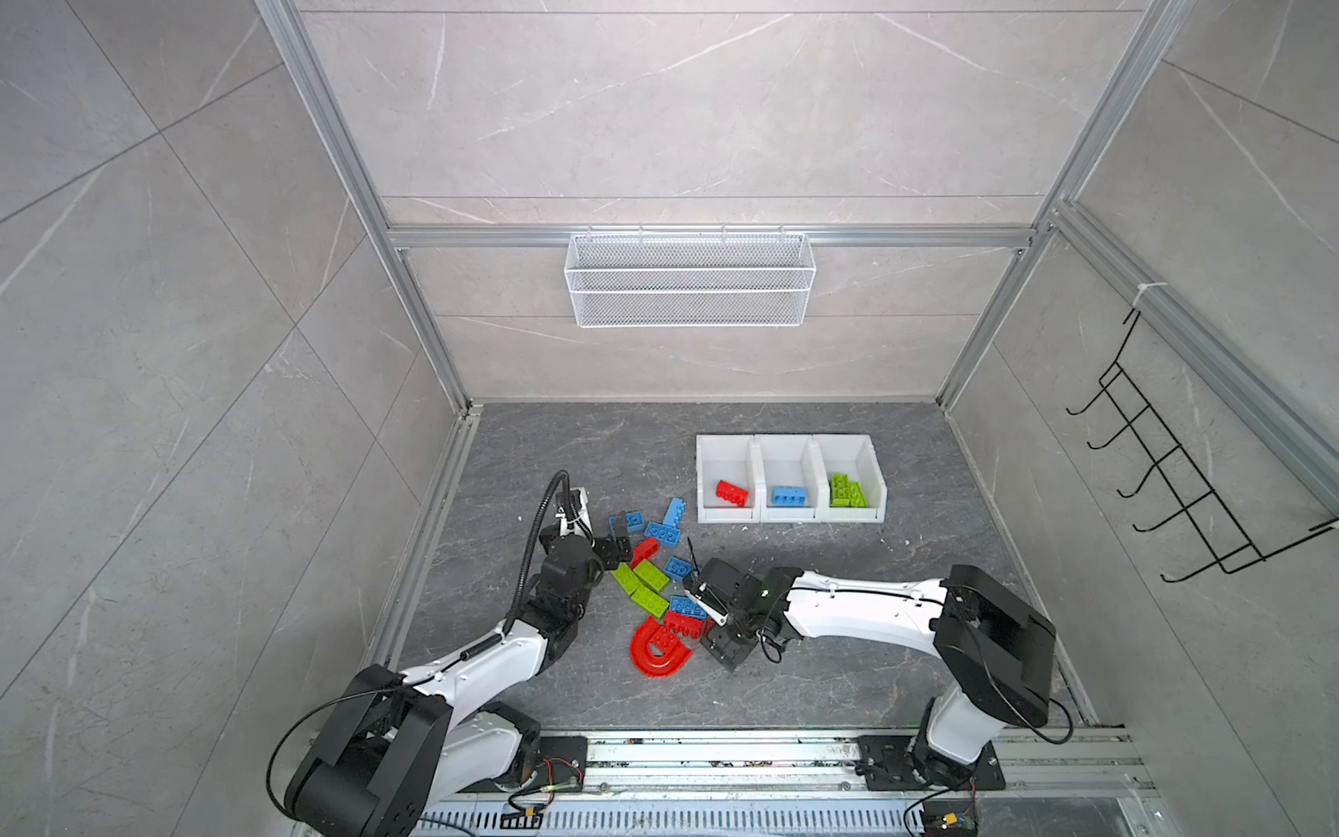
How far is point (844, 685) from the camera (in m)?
0.826
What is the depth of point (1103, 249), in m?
0.782
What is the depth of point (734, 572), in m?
0.691
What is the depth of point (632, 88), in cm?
75.8
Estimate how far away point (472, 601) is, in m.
0.917
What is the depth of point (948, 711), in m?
0.578
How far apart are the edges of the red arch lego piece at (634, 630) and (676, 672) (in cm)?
9.6
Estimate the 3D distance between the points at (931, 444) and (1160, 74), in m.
0.690
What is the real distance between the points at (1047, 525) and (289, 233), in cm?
135.7
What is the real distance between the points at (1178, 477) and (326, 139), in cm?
134.5
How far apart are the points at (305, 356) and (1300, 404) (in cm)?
126.7
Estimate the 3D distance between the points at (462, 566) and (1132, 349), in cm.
117.7
